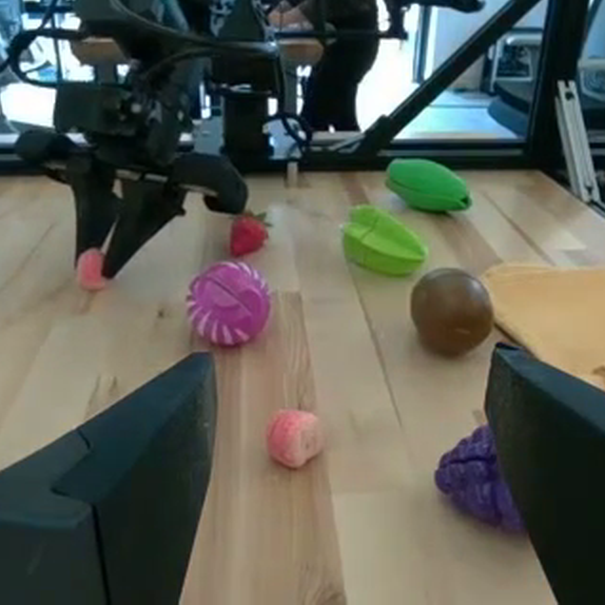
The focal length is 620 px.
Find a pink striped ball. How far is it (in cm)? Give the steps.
Position in the image: (231, 293)
Edges: (187, 303), (269, 303)
Size in the image = 269 - 187 = 82 px
Actual size ≈ 5.3 cm
Distance = focal length · actual size / size in the image = 620 · 5.3 / 82 = 40.1 cm
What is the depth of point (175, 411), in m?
0.081
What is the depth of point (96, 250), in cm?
47.5
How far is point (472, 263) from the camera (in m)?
0.522
